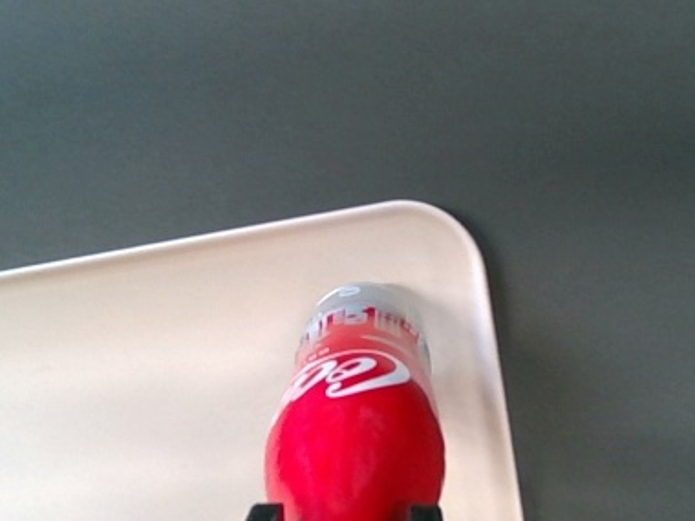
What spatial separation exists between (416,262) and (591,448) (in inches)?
4.31

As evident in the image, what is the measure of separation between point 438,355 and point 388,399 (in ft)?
0.445

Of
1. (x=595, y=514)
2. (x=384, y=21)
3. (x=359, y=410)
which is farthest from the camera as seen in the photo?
(x=384, y=21)

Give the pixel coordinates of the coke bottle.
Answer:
(352, 445)

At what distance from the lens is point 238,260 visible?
32.1cm

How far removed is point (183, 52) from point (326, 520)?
251mm

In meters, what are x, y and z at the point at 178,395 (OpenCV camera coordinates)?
(-0.078, 0.062, 0.324)

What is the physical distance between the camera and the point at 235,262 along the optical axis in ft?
1.053

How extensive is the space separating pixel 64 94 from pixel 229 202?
0.313ft

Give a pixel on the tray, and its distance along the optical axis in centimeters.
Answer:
(24, 412), 33.9 centimeters

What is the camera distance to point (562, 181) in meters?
0.296

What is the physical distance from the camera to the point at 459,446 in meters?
0.300

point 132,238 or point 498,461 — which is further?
point 132,238

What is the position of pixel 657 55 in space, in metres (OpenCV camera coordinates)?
(0.129, -0.085, 0.291)

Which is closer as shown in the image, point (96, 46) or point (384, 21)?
point (384, 21)

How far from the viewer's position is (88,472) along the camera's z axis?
0.332 meters

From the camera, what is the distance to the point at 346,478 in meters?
0.146

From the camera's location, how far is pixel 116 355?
13.02 inches

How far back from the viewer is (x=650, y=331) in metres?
0.288
